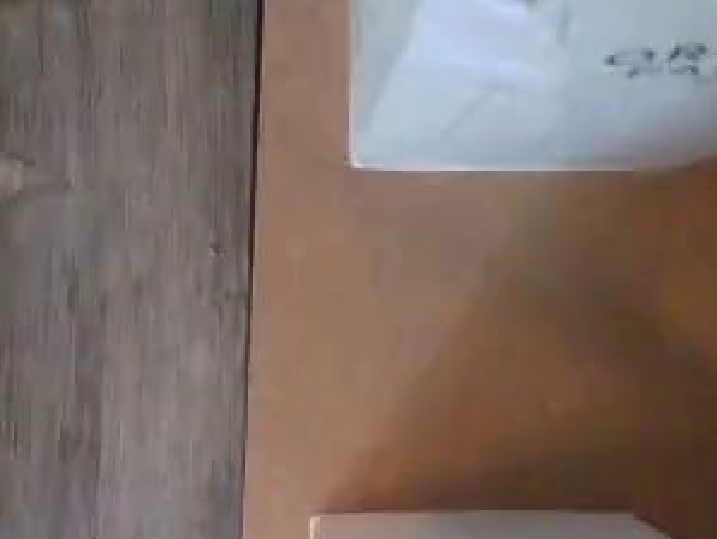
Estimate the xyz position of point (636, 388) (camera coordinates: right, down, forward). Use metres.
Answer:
(0.057, 0.025, 0.302)

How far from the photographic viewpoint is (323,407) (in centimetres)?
30.0

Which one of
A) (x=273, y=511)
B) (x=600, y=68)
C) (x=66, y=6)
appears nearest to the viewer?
(x=600, y=68)

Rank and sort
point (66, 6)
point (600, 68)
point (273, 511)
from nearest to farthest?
point (600, 68), point (273, 511), point (66, 6)

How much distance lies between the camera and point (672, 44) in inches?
5.26

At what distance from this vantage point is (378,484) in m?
0.300

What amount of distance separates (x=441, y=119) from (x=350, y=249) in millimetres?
94

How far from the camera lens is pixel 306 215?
301 millimetres

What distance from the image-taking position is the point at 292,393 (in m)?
0.300

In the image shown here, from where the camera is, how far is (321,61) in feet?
0.984

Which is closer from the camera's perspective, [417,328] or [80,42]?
[417,328]

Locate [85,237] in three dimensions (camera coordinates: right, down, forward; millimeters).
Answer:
(-70, -8, 367)

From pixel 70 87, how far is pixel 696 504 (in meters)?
0.183

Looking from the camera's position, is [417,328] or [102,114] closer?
[417,328]

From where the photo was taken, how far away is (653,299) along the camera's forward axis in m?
0.302

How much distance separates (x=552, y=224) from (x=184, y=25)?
0.120 meters

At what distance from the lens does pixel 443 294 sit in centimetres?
30.1

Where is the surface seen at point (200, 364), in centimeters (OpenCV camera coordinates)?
(-4.0, 2.4, 36.9)

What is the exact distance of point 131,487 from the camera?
0.368 meters

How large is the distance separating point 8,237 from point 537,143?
0.579 feet

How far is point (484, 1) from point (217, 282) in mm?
253

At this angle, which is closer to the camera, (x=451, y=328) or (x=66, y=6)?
(x=451, y=328)

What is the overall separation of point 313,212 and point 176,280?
79 millimetres
